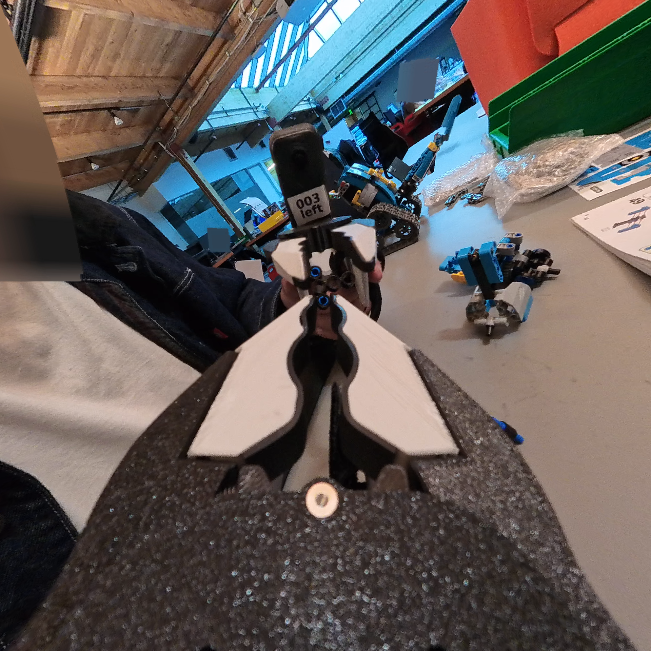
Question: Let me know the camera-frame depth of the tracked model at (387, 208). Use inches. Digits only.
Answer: 18.4

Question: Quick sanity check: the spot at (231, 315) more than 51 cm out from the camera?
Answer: Nope

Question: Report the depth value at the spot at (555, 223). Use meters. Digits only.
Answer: 0.297

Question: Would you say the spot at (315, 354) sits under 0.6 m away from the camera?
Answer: Yep

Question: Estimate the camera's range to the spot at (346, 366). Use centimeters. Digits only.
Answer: 10.4

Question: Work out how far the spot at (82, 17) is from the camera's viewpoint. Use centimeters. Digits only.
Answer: 273.0

